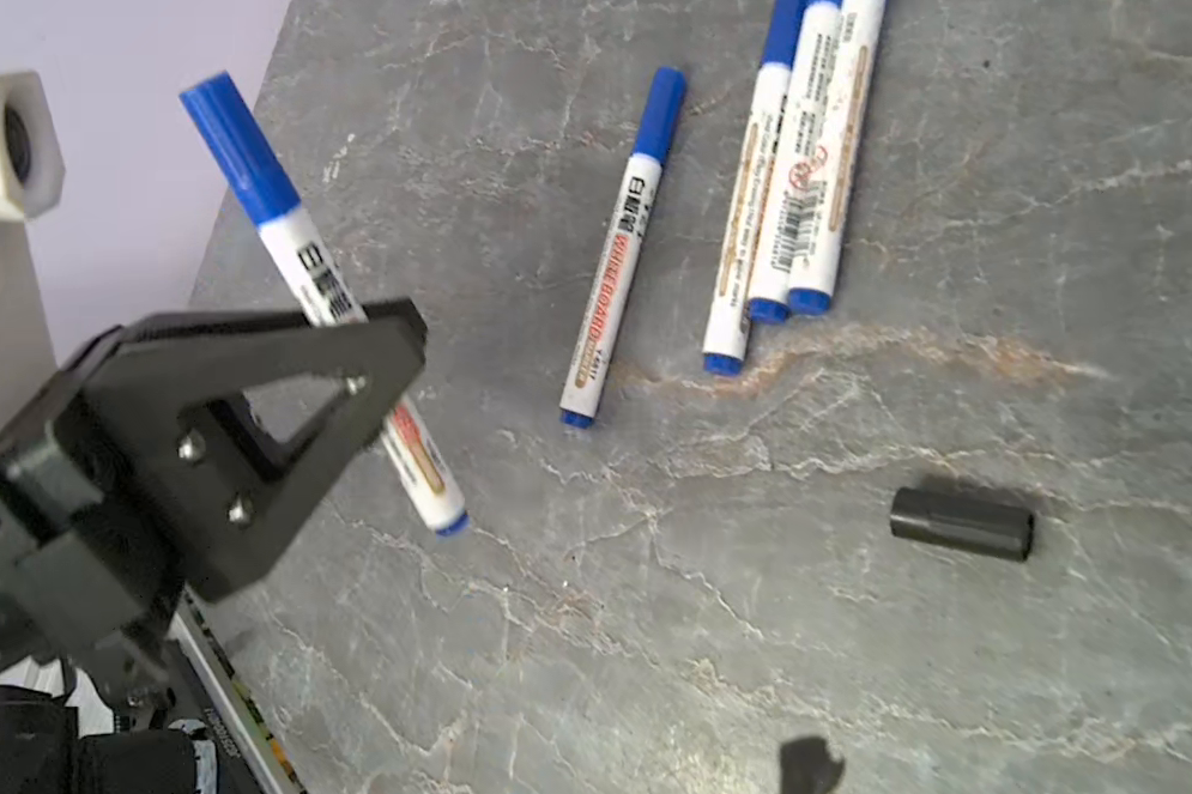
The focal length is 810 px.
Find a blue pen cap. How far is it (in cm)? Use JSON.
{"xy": [655, 132], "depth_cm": 31.5}
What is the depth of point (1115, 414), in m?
0.20
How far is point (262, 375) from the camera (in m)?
0.21
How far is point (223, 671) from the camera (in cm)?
48.0
